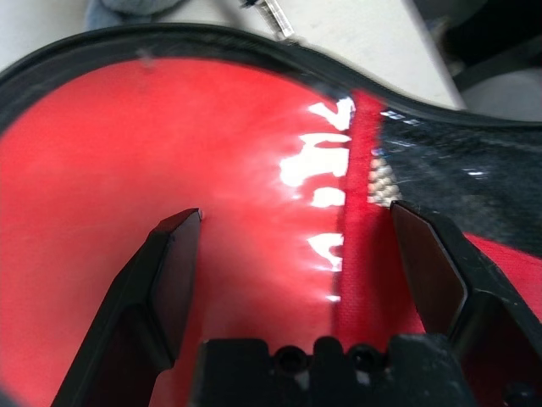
* **the point at column 242, row 265 or the point at column 423, row 295 farther away:** The point at column 242, row 265.
* **farthest of the point at column 395, row 142 and the point at column 500, row 352:** The point at column 395, row 142.
* **more distant of the point at column 483, row 332 / the point at column 308, row 219:** The point at column 308, row 219.
* **sensor-to-point at column 140, row 222 distance:** 13.4 centimeters.
